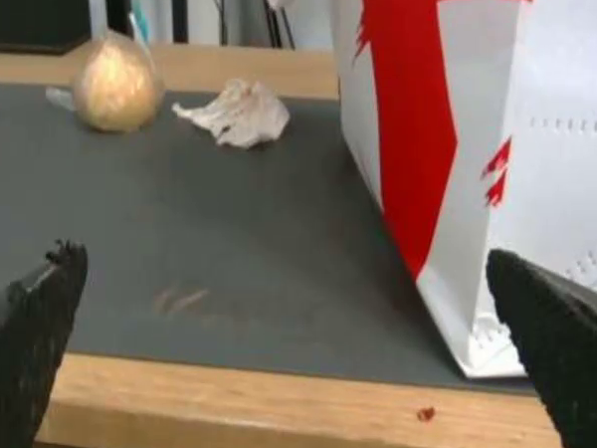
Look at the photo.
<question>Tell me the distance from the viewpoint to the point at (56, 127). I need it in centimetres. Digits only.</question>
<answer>48</answer>
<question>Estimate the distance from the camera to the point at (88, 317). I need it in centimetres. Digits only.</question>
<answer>27</answer>
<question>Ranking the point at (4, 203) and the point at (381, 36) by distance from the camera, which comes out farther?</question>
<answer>point at (4, 203)</answer>
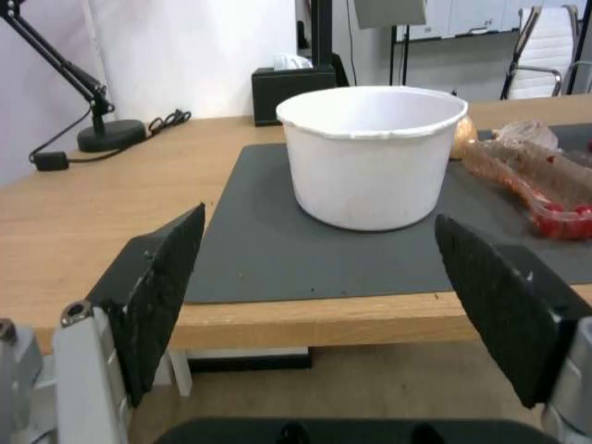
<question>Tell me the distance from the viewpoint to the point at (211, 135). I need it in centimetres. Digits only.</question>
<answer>71</answer>
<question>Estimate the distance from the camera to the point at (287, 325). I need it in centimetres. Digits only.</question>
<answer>25</answer>
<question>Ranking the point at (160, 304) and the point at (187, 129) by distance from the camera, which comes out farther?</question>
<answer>point at (187, 129)</answer>
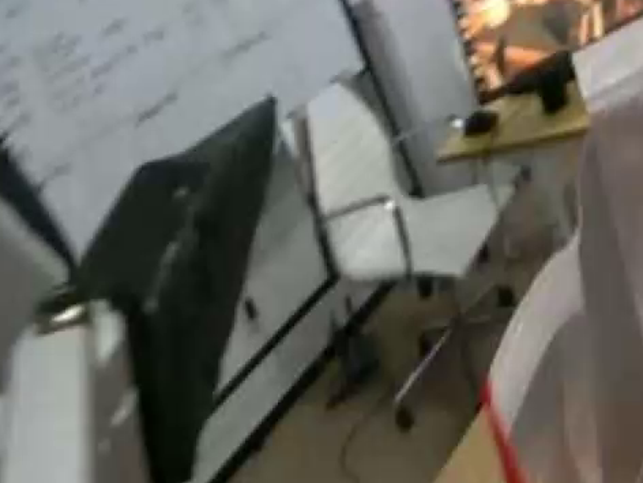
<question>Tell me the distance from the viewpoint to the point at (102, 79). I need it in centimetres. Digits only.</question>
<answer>276</answer>
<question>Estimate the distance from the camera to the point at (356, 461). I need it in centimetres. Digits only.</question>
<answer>266</answer>
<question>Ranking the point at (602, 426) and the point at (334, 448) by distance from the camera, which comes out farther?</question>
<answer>point at (334, 448)</answer>
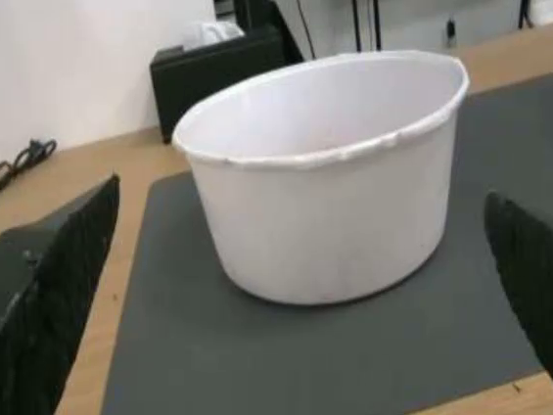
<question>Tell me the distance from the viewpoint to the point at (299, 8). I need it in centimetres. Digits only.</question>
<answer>299</answer>
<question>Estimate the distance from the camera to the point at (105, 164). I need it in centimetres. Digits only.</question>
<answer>71</answer>
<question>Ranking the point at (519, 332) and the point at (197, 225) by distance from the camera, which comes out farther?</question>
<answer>point at (197, 225)</answer>
